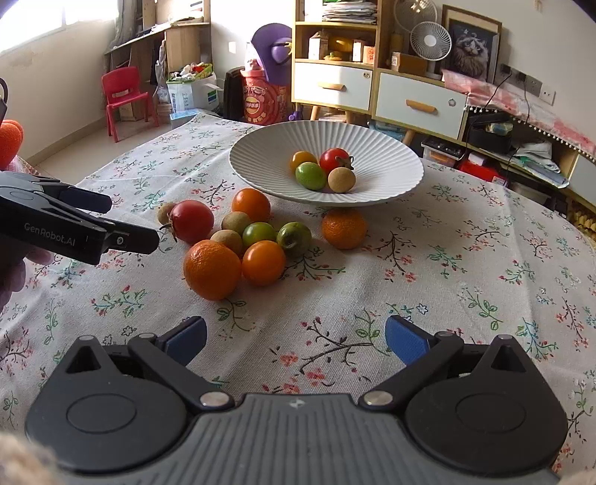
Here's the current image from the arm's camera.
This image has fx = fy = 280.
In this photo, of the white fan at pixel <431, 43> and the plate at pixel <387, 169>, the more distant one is the white fan.
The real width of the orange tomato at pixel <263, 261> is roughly 3.0 cm.
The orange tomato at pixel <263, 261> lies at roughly 19.1 cm from the camera.
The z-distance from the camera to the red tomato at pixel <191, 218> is 22.1 cm.
